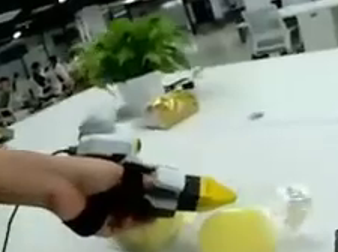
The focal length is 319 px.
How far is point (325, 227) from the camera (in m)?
0.30
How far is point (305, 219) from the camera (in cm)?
32.2
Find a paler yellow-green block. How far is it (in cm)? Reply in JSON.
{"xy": [146, 237], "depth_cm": 36.8}
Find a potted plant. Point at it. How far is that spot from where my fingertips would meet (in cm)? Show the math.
Where the fingertips would meet: pixel (183, 226), depth ~ 12.8 cm
Potted plant: pixel (131, 55), depth ~ 94.5 cm
Forward = object depth - fingertip depth = 94.5 - 12.8 = 81.7 cm
Right of the fingertips ~ -8.7 cm
Down from the fingertips ~ -18.3 cm
Straight-line distance = sqrt(forward**2 + right**2 + down**2) = sqrt(81.7**2 + (-8.7)**2 + (-18.3)**2) = 84.2 cm
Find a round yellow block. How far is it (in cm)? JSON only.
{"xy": [241, 243], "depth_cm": 28.0}
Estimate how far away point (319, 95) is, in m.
0.67
